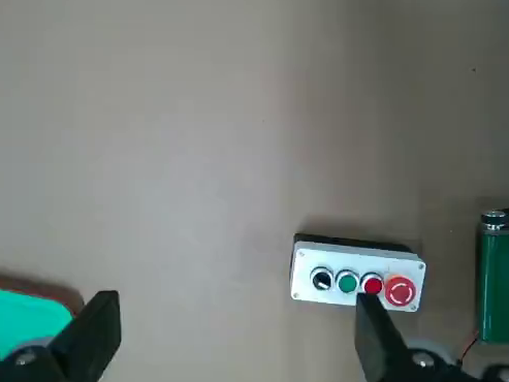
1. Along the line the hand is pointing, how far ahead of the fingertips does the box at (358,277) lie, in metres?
The box at (358,277) is 0.353 metres ahead.
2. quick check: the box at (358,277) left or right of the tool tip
For the box at (358,277), it's right.
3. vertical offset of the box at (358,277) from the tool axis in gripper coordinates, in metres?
Go 0.136 metres down.
